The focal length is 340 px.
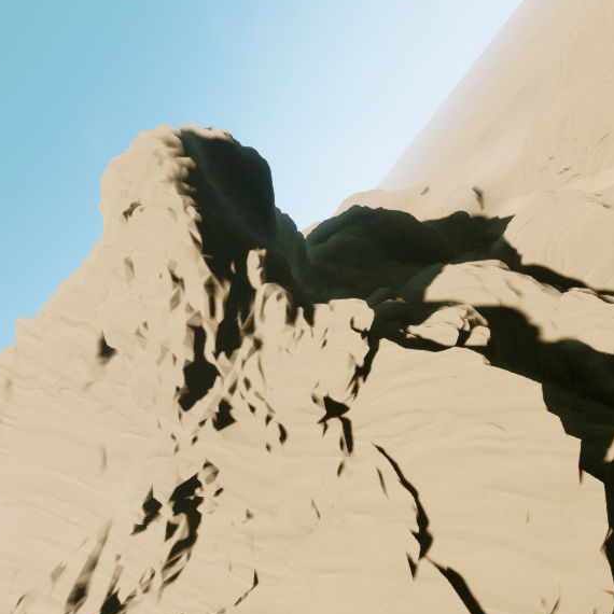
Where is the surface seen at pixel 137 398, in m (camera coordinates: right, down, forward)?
(-9.93, 5.29, 19.80)

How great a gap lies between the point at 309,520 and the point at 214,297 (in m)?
12.3

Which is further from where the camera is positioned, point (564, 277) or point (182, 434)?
point (564, 277)

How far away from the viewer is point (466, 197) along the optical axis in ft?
245

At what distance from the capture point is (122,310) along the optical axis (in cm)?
1957

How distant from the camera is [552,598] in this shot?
11.4 m

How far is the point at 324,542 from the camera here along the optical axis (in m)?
15.7

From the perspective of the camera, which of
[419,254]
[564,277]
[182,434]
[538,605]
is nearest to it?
[538,605]

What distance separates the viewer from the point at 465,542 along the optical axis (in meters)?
13.0

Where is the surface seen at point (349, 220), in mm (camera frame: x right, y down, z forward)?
(6359, -13254, 52508)

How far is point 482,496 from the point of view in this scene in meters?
13.3

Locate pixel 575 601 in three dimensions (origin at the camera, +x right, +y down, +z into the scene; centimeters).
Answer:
(836, 918, 1129)

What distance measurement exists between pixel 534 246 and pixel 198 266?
105 ft

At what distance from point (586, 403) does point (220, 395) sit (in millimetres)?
20020

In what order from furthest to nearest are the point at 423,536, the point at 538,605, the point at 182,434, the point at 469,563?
the point at 182,434
the point at 423,536
the point at 469,563
the point at 538,605

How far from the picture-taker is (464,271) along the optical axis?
89.7 ft

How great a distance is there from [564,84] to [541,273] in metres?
36.5

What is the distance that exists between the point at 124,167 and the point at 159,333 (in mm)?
11052

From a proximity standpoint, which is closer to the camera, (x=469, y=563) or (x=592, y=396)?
(x=469, y=563)

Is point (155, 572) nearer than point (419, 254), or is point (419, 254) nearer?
point (155, 572)

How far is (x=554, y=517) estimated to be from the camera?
39.2ft

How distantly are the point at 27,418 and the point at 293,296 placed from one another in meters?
24.2

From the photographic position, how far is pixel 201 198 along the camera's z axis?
21.3 metres
